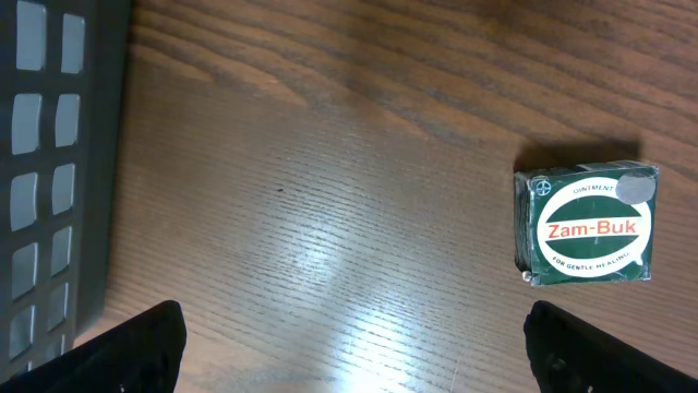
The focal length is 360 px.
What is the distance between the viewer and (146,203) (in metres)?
0.237

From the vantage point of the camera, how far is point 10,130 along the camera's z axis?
5.89 inches

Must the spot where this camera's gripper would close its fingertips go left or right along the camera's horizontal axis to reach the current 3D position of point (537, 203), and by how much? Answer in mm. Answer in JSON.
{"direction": "right", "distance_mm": 99}

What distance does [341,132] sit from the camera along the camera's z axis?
212 mm

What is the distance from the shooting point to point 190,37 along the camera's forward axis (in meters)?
0.209

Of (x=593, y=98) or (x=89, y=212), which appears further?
(x=89, y=212)

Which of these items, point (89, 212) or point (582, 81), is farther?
point (89, 212)

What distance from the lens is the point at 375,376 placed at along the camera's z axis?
0.814 ft

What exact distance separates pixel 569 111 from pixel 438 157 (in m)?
0.075

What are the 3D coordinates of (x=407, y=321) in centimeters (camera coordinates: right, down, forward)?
(3.7, 8.2, 23.6)

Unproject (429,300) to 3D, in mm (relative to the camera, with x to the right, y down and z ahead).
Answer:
(51, 67, 231)

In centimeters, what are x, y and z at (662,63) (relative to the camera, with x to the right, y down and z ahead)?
(16.4, -7.1, 18.5)

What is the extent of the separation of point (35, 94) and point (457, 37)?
0.208m

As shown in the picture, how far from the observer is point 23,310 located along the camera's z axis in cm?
18.0

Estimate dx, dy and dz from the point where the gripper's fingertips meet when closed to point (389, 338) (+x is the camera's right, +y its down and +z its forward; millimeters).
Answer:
(27, 62, 145)

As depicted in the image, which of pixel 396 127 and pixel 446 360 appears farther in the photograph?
pixel 446 360

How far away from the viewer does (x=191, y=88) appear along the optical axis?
217mm

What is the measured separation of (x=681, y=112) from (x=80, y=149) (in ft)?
1.079

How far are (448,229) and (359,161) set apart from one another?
0.228 feet

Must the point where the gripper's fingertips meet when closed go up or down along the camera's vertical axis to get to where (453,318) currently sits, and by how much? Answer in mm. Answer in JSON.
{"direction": "down", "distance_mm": 45}

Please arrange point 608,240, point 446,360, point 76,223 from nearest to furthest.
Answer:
point 608,240 < point 76,223 < point 446,360

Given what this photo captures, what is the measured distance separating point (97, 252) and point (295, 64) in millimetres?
181

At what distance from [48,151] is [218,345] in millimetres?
164

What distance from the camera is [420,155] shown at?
0.210 meters

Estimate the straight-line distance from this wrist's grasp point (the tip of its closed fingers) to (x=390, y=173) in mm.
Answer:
131

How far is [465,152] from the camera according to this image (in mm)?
207

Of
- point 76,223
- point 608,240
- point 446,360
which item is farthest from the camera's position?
point 446,360
